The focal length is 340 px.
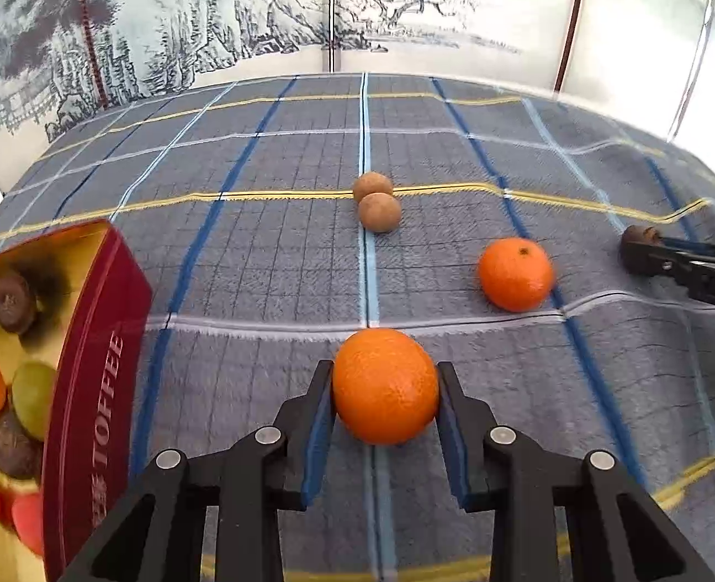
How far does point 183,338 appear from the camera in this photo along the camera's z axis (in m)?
0.151

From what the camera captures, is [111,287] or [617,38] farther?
[617,38]

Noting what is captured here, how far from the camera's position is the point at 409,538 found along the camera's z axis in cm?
9.7

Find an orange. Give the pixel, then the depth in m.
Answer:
(385, 385), 0.097 m

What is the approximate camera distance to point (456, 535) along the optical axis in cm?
9.6

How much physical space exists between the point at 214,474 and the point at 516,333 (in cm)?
14.1

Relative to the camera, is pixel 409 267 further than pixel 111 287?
Yes

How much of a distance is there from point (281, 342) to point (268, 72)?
60.4cm

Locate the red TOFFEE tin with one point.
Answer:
[86,351]

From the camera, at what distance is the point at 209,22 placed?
43.2 cm

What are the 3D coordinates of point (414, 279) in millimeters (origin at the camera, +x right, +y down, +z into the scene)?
(29, -6, 174)

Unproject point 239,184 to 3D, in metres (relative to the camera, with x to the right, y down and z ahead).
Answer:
(-0.090, -0.079, 0.235)

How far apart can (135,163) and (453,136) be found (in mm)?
321

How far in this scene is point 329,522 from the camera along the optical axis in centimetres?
10.2

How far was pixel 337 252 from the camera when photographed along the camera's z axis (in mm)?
187

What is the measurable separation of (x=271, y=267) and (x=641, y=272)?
0.238 metres

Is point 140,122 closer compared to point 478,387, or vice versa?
point 478,387

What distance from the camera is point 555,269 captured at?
0.177m

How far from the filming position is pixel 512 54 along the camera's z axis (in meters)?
0.513
